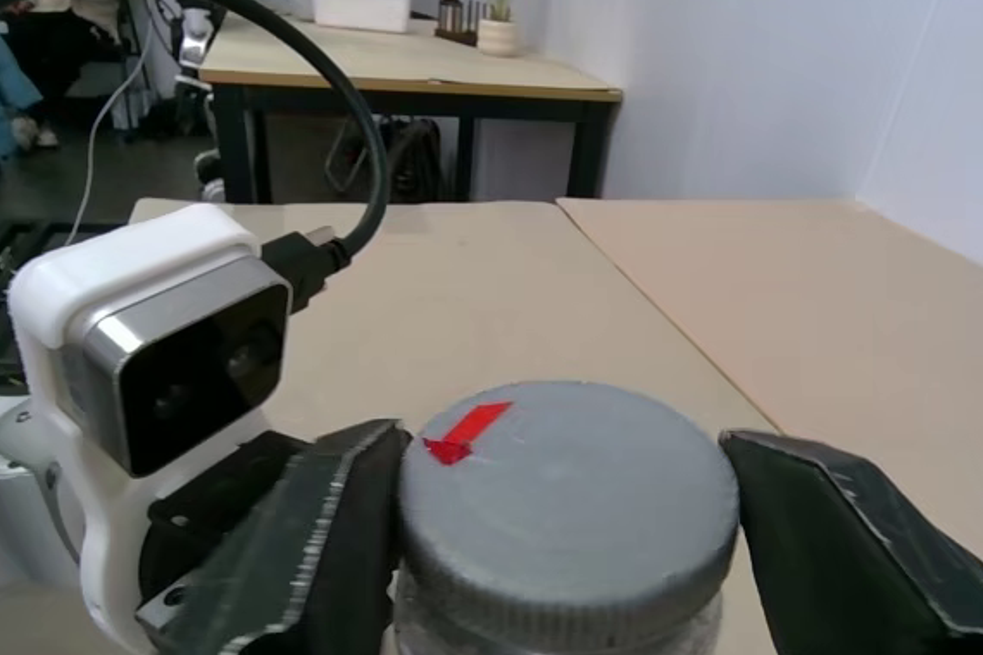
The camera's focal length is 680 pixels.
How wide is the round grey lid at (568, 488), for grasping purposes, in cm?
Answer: 4.3 cm.
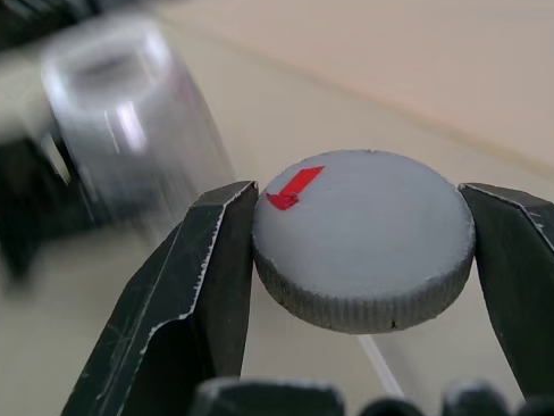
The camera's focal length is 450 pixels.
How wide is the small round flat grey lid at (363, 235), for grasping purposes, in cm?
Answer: 4.3 cm.
